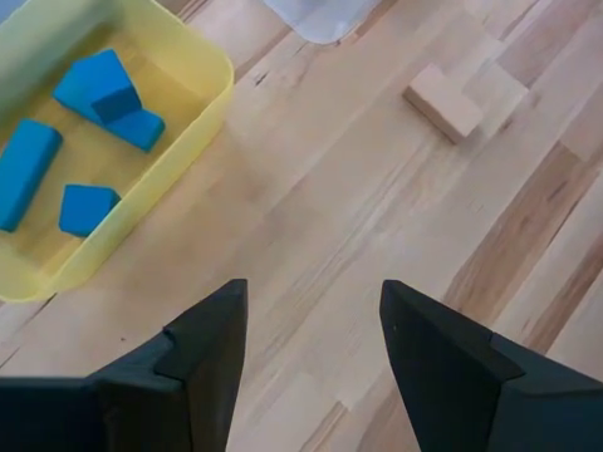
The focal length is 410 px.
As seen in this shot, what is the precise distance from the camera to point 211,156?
0.979 ft

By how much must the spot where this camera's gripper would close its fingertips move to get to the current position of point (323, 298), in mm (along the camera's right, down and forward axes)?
(10, 31, 181)

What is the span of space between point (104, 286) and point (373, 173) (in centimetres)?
21.0

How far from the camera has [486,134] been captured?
0.337 metres

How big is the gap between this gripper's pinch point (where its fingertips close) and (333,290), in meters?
0.186

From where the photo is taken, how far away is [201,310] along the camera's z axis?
83mm

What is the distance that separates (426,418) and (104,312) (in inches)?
9.53

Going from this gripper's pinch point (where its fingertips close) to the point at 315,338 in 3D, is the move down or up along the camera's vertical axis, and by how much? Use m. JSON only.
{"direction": "down", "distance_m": 0.058}

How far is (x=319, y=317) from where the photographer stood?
11.32 inches

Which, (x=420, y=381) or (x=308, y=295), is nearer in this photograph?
(x=420, y=381)

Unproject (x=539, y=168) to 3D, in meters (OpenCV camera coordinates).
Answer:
(0.194, -0.047, 0.339)

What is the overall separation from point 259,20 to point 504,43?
212 mm

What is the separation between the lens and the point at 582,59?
367 mm

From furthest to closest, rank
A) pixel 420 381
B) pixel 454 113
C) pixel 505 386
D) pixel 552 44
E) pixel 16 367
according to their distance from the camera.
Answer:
1. pixel 552 44
2. pixel 454 113
3. pixel 16 367
4. pixel 420 381
5. pixel 505 386

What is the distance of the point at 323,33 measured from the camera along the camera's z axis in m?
0.333

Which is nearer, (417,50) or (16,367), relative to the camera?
(16,367)

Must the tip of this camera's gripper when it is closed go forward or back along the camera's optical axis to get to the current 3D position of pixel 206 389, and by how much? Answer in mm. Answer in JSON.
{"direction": "back", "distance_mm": 47}

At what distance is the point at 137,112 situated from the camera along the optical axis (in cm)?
27.9

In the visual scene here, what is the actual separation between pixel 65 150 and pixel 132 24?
0.334ft

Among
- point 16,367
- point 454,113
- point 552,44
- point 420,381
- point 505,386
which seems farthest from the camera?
point 552,44

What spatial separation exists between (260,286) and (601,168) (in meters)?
0.300

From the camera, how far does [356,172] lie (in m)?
0.313

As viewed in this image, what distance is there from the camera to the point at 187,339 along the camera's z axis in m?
0.069

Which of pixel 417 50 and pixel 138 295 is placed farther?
pixel 417 50

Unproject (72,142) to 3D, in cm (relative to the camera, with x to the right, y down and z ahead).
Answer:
(-16.5, -6.0, 28.4)

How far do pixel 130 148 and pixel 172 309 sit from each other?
0.392ft

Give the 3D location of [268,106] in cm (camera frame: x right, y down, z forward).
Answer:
(-2.6, -9.2, 31.3)
